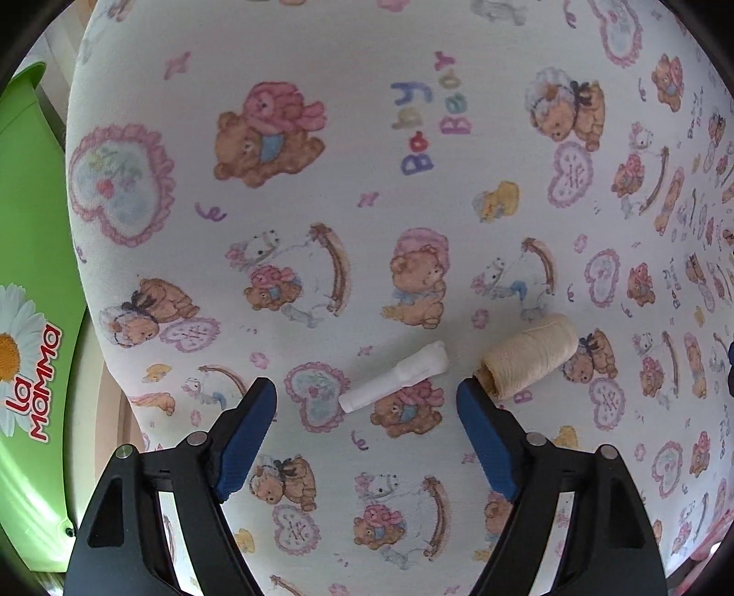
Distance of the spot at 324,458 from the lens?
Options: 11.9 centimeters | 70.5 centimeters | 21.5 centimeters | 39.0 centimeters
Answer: 11.9 centimeters
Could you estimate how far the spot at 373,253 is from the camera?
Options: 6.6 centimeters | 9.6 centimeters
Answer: 9.6 centimeters
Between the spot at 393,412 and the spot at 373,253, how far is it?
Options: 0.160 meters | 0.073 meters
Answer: 0.073 meters
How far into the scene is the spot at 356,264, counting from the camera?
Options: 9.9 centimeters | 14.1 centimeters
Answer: 9.9 centimeters
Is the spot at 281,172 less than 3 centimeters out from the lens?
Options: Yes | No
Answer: No
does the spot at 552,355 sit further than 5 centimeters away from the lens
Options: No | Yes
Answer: Yes
